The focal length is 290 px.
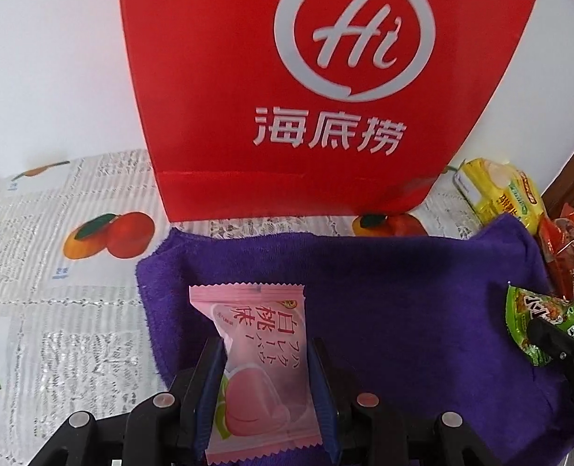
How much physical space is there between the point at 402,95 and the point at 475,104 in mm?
61

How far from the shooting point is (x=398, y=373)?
160 millimetres

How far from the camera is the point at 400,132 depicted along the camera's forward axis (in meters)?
0.169

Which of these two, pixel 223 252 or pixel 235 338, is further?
pixel 223 252

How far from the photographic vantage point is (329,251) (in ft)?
0.583

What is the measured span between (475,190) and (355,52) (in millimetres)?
253

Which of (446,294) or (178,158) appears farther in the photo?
(446,294)

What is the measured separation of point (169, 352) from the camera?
120mm

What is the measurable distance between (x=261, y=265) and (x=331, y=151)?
84mm

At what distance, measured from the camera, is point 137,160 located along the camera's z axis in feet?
0.846

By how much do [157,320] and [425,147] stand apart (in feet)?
0.663

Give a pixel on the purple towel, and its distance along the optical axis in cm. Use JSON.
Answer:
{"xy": [409, 313], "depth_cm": 18.9}

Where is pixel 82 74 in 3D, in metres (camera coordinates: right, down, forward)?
(-0.181, -0.157, 0.187)

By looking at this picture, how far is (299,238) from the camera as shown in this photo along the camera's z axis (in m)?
0.175

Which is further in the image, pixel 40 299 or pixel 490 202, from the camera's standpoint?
pixel 490 202

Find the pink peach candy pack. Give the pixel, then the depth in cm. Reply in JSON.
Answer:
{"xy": [257, 369], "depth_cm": 9.5}

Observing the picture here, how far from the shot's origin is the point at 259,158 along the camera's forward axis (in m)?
0.177

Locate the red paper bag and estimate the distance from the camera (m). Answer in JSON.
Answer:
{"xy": [316, 88], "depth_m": 0.139}

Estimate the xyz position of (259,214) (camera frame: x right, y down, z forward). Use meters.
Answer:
(-0.021, -0.014, 0.222)

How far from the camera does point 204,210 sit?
0.210 meters
